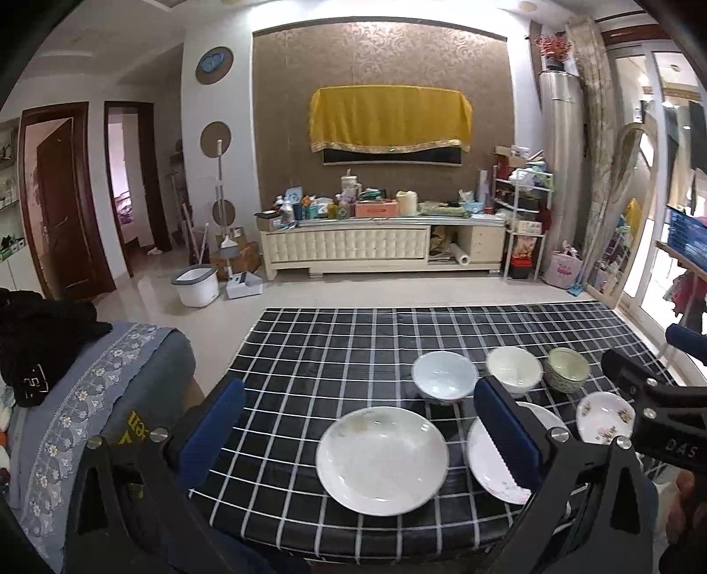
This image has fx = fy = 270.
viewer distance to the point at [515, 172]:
1.4 m
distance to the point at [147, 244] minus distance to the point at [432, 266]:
1.1 m
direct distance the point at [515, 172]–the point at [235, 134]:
2.0 m
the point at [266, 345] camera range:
0.6 m
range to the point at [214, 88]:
1.4 m
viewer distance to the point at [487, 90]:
1.4 m
